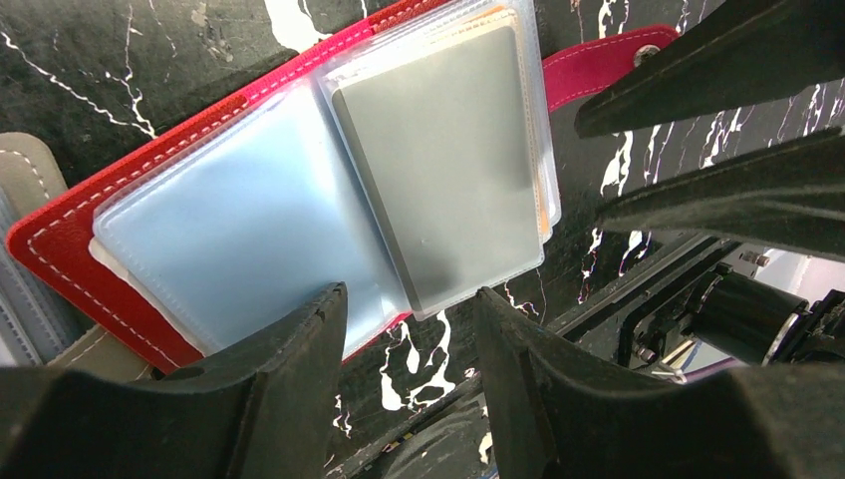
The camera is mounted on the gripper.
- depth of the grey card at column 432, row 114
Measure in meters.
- 0.123 meters
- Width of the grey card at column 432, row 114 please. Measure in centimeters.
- 5.4 centimeters
